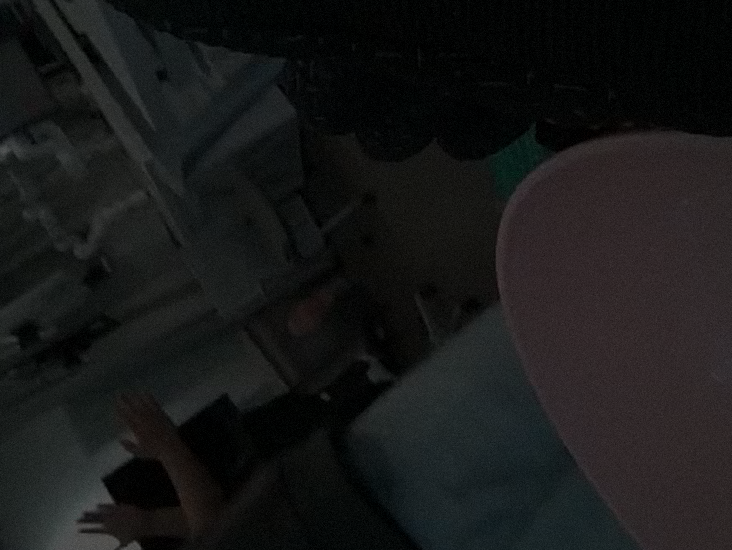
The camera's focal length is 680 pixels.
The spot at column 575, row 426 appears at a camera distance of 20 centimeters.
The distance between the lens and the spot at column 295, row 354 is 394 centimeters.
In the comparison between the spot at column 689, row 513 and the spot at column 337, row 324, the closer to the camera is the spot at column 689, row 513.
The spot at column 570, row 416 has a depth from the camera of 20 centimeters.
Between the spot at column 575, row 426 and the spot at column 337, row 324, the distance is 373 centimeters.
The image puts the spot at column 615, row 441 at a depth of 20 centimeters.
